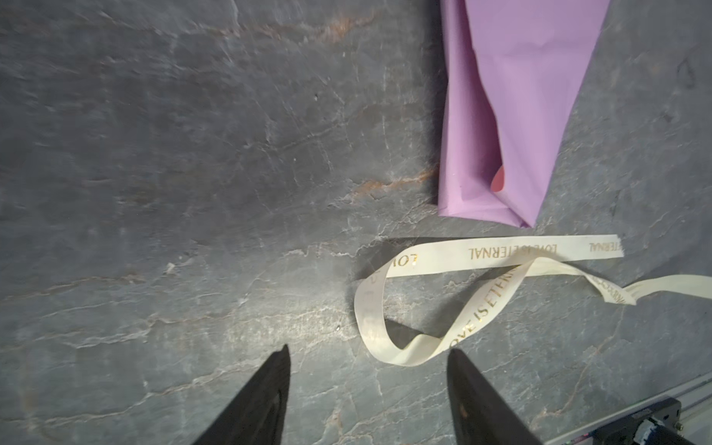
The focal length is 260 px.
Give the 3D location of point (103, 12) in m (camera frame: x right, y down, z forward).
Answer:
(-0.126, -0.098, 0.131)

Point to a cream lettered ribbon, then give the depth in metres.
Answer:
(508,252), 0.237 metres

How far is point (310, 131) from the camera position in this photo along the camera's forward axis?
16.9 cm

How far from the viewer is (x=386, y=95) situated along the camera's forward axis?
183 mm

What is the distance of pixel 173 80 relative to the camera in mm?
143

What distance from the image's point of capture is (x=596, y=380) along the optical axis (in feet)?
1.01

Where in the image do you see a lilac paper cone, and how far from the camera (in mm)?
[519, 93], 184 mm

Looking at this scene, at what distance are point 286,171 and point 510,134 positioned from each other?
158 millimetres

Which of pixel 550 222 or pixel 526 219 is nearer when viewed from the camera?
pixel 526 219

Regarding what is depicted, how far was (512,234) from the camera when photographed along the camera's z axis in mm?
237

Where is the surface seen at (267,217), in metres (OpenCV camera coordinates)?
(-0.056, -0.003, 0.166)

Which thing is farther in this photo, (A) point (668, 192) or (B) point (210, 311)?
(A) point (668, 192)

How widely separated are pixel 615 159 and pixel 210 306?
411 mm

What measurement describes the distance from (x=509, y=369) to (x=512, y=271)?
9.5 centimetres

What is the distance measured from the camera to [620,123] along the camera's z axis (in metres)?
0.28

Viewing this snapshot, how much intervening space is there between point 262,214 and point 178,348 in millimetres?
89

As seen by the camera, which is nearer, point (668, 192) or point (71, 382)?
point (71, 382)

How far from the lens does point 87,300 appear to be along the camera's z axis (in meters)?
0.14

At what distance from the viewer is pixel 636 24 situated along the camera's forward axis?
0.883ft
